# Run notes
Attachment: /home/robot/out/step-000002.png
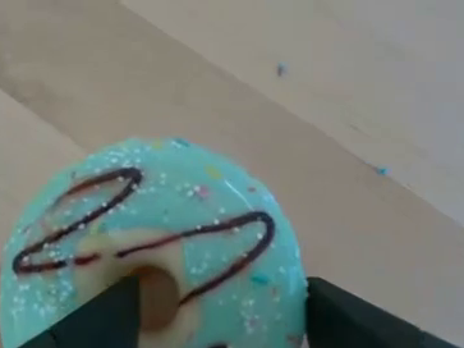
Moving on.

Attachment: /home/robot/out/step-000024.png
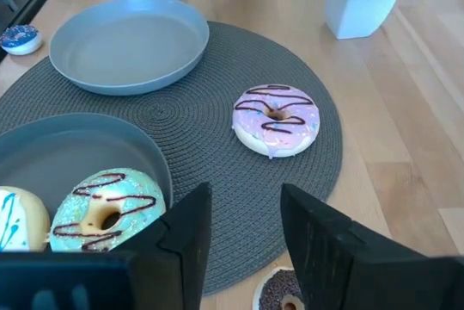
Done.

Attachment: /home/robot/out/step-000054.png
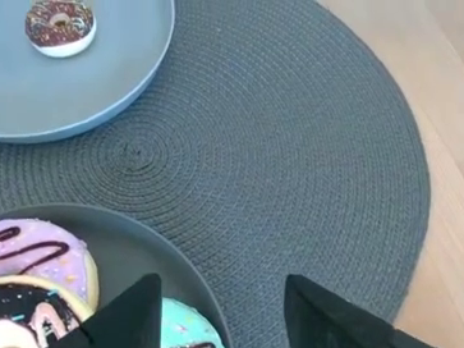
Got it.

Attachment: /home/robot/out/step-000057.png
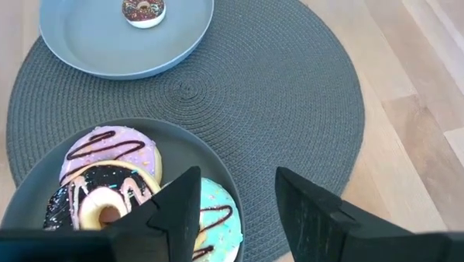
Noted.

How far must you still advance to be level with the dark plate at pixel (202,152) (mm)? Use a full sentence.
To be level with the dark plate at pixel (202,152), the gripper must still advance 116 millimetres.

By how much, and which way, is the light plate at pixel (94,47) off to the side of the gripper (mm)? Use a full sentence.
The off-center distance of the light plate at pixel (94,47) from the gripper centerline is 147 millimetres to the left.

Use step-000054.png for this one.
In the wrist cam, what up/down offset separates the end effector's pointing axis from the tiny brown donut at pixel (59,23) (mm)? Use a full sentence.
The vertical component of the tiny brown donut at pixel (59,23)'s offset from the gripper axis, in the wrist image, is 89 millimetres up.

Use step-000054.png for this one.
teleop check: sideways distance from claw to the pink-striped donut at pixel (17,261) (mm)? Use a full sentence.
The side offset from the fingertips to the pink-striped donut at pixel (17,261) works out to 96 millimetres to the left.

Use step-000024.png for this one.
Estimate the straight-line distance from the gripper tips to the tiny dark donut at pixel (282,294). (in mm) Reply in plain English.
Distance from the fingertips to the tiny dark donut at pixel (282,294): 106 millimetres.

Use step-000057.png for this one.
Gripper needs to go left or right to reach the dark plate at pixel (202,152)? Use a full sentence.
Compared with the jaws, the dark plate at pixel (202,152) is off to the left.

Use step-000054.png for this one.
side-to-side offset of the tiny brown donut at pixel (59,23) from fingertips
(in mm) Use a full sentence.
In the left-right direction, the tiny brown donut at pixel (59,23) is displaced from the claw by 100 millimetres to the left.

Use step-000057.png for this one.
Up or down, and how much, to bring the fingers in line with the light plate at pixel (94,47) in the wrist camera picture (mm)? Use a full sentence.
The up/down move of the end effector in its own frame that lines it up with the light plate at pixel (94,47) is 54 millimetres up.

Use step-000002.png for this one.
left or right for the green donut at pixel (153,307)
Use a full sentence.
To reach the green donut at pixel (153,307), the hand has to go left.

